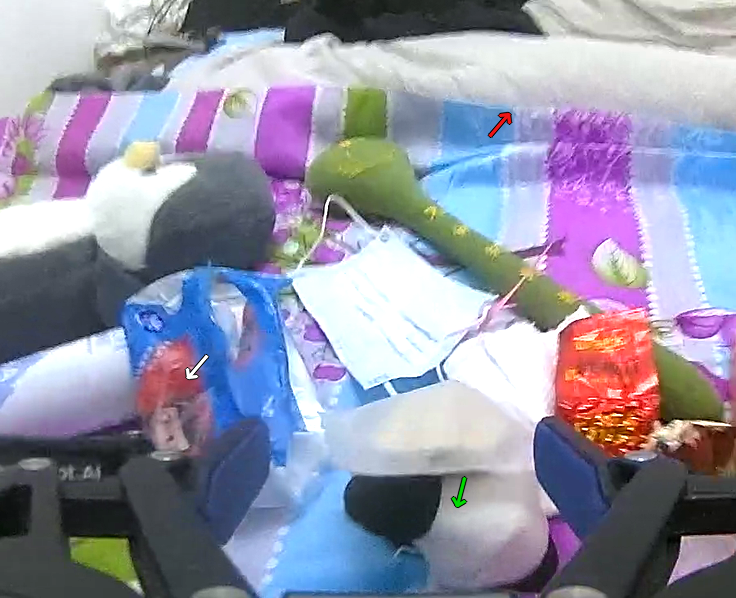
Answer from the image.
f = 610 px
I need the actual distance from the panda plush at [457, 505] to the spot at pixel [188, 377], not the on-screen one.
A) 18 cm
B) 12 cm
A)
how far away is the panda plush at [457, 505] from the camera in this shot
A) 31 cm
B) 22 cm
B)
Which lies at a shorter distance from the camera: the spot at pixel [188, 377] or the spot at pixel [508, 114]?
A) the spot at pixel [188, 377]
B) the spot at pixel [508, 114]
A)
